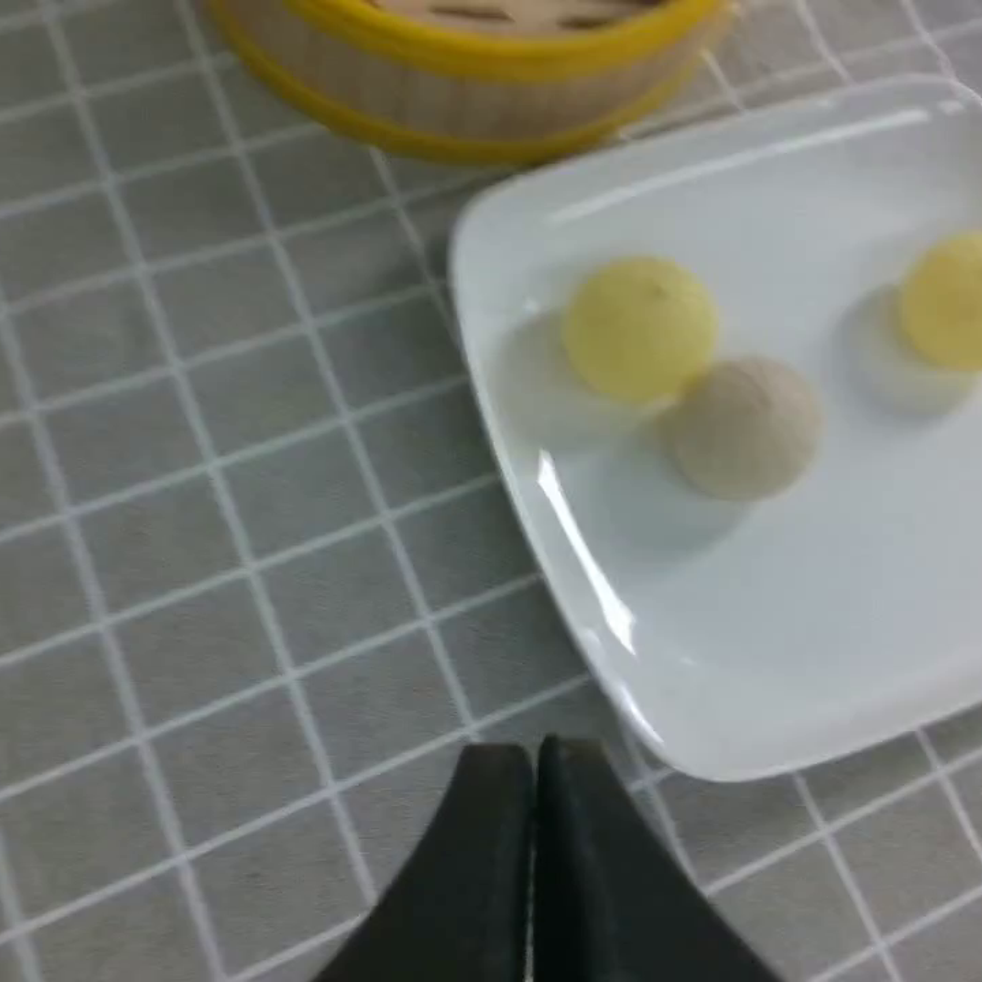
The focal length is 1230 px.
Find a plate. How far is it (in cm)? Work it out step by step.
Location: (797, 622)
Opposite edges: (689, 129), (949, 714)
Apparent size = √((949 − 689)² + (714 − 129)²) = 640 px
Actual size ≈ 24.1 cm
Depth = focal length × actual size / apparent size = 1230 × 24.1 / 640 = 46.3 cm
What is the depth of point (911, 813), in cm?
42.5
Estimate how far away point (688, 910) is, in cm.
8.5
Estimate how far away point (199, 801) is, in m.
0.385
